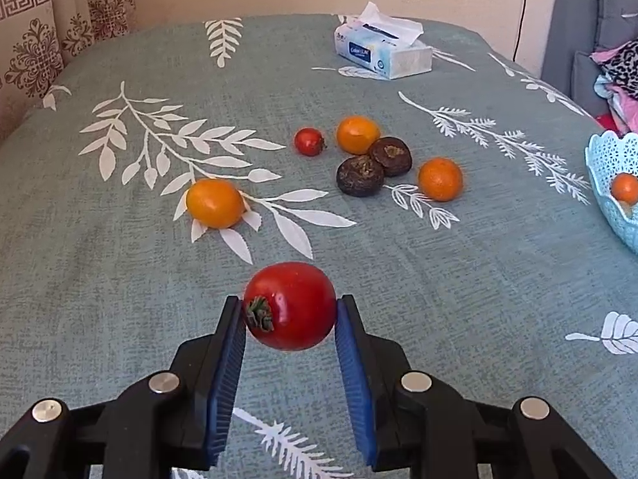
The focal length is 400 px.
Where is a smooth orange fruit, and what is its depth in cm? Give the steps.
Position in the image: (213, 201)
Opposite edges: (194, 183), (235, 223)
Apparent span = sqrt((235 - 194)**2 + (223 - 183)**2) = 57 px
Actual span ~ 4.3 cm
Distance = focal length * actual span / apparent span = 400 * 4.3 / 57 = 30.2 cm
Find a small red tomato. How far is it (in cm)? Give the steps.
Position in the image: (288, 299)
Opposite edges: (243, 311), (335, 301)
Apparent span = sqrt((335 - 243)**2 + (311 - 301)**2) = 93 px
Actual span ~ 2.8 cm
Distance = focal length * actual span / apparent span = 400 * 2.8 / 93 = 12.0 cm
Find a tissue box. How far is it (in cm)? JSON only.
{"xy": [363, 44], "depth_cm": 53.1}
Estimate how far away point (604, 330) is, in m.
0.215
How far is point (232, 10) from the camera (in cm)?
121.9
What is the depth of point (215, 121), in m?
0.425
